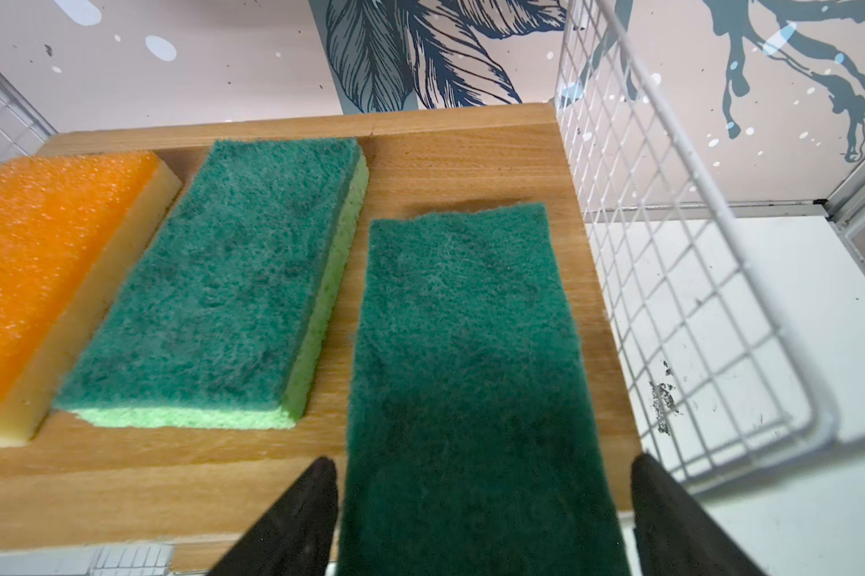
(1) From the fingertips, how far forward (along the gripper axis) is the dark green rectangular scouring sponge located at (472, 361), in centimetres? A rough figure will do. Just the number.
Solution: 3
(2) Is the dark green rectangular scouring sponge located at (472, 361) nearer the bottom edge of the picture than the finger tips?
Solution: no
